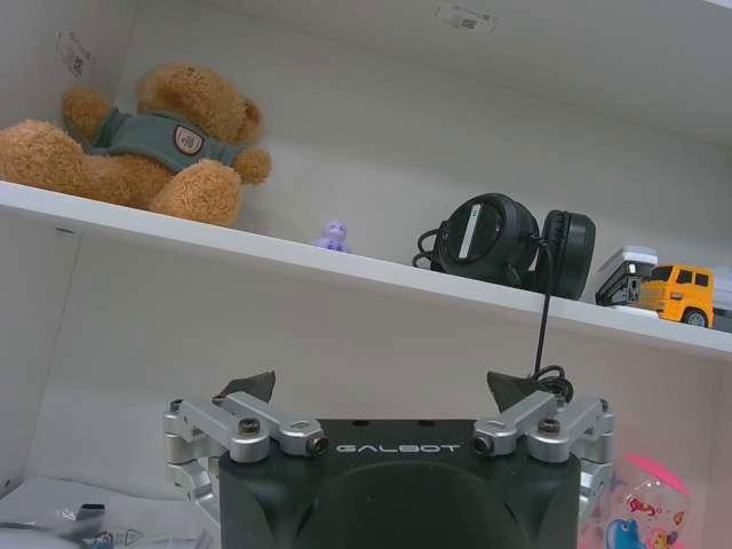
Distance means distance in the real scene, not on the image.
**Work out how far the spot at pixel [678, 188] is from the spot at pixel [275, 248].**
662 millimetres.

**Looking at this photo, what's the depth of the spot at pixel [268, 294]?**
588 millimetres.

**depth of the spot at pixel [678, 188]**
692 millimetres.

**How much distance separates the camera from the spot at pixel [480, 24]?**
535 millimetres.

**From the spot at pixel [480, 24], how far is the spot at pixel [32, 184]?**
502 millimetres.

